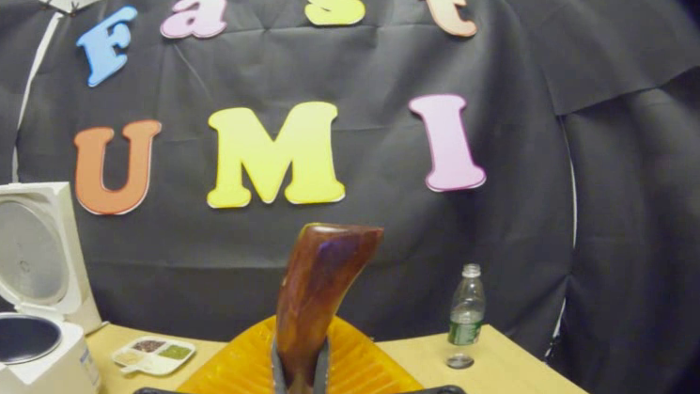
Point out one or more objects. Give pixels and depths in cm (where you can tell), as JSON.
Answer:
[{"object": "cooker", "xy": [17, 366]}, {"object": "water bottle", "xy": [465, 314]}, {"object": "small divided dish", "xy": [153, 354], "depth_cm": 43.4}, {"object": "wooden spoon", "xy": [318, 281], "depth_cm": 9.2}]

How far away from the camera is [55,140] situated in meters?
0.554

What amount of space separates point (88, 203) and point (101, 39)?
0.654 m

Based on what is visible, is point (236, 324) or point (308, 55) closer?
point (236, 324)

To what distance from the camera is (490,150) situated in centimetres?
77.2

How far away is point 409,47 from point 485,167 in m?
0.454

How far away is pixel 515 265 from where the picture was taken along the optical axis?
0.755 m

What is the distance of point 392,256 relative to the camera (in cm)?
72.4

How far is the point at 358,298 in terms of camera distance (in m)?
0.710

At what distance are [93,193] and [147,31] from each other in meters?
0.633

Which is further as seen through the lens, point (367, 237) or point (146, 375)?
point (146, 375)

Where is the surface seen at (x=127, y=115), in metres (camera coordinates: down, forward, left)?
(-0.277, 0.660, 0.631)

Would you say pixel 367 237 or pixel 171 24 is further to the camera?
pixel 171 24

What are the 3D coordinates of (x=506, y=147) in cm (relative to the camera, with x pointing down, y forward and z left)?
(-16.0, 77.6, -46.2)

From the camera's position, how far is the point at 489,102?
2.551 feet

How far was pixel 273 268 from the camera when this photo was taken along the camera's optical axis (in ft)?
2.284

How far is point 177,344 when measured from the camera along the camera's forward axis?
0.498m

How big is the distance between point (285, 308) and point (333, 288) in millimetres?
20
